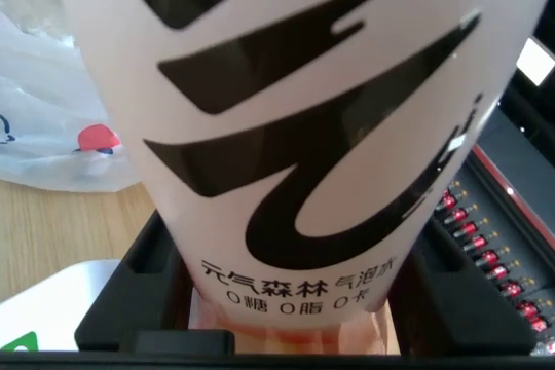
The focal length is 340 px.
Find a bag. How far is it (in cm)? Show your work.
Position in the image: (22, 132)
Opposite edges: (12, 181), (49, 40)
Apparent size = sqrt((49 - 12)^2 + (181 - 40)^2) = 146 px
Actual size: about 7.8 cm
Depth = focal length * actual size / apparent size = 340 * 7.8 / 146 = 18.2 cm
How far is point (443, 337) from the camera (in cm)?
6.7
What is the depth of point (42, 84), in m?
0.174
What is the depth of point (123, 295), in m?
0.073
